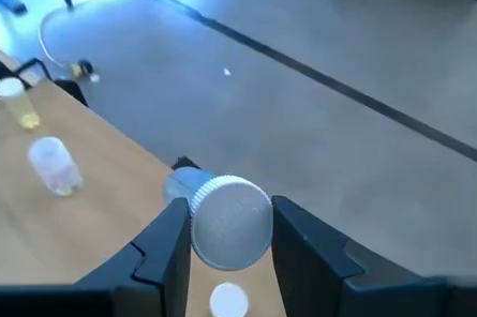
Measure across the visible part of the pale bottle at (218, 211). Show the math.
Real size ~ 2.5 cm
Opposite edges: (207, 263), (226, 174)
Size in the image = sqrt((226 - 207)**2 + (263 - 174)**2) = 91 px
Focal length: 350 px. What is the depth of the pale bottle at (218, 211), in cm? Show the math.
Depth = focal length * real size / size in the image = 350 * 2.5 / 91 = 9.6 cm
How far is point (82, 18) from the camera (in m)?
2.075
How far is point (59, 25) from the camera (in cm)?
203.0
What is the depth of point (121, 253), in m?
0.070
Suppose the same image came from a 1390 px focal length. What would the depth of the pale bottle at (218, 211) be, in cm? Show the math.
Depth = focal length * real size / size in the image = 1390 * 2.5 / 91 = 38.2 cm
